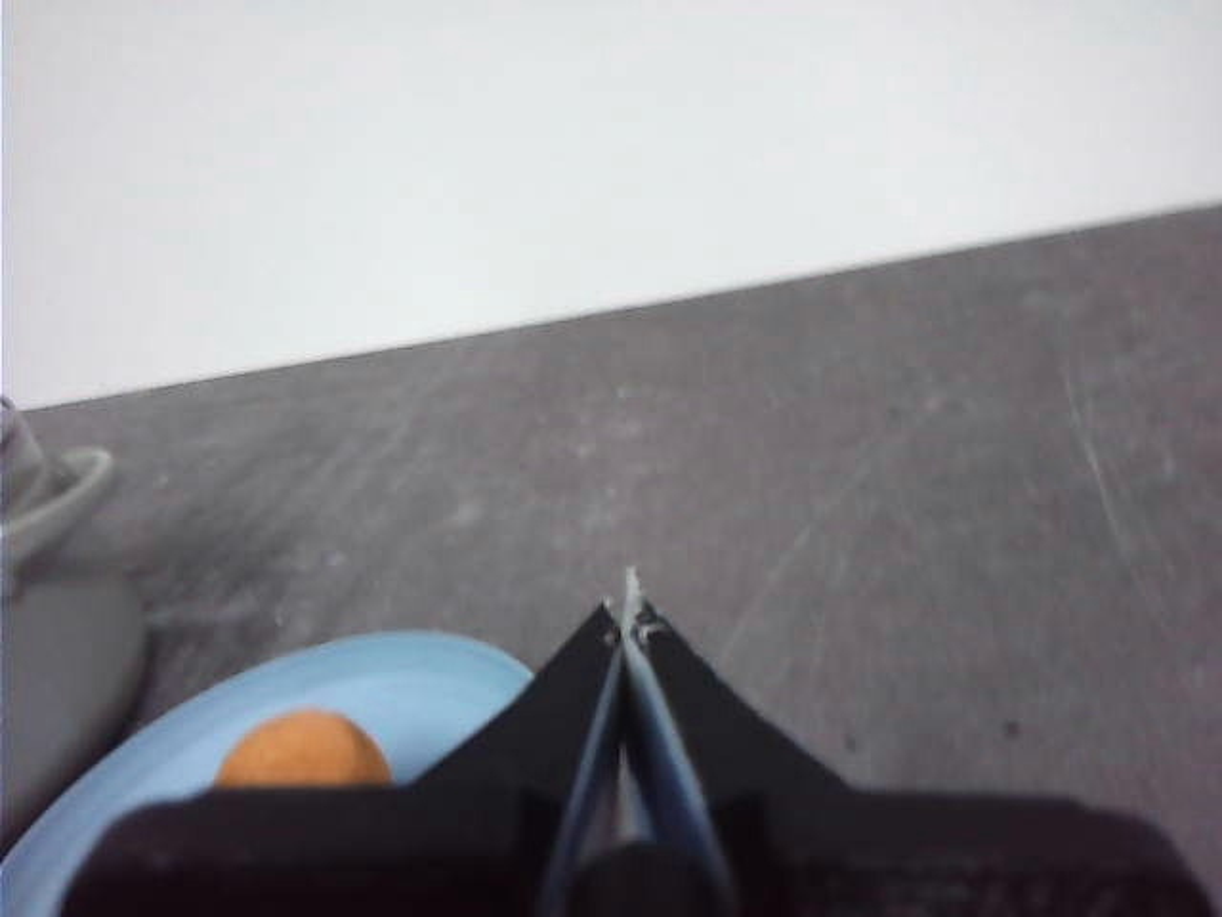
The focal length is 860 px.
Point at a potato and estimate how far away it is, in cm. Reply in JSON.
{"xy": [304, 753], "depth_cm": 26.5}
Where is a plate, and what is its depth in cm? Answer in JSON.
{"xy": [380, 696], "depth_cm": 35.7}
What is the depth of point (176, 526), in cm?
56.6
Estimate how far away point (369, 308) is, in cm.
81.3
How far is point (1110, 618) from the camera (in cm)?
32.3
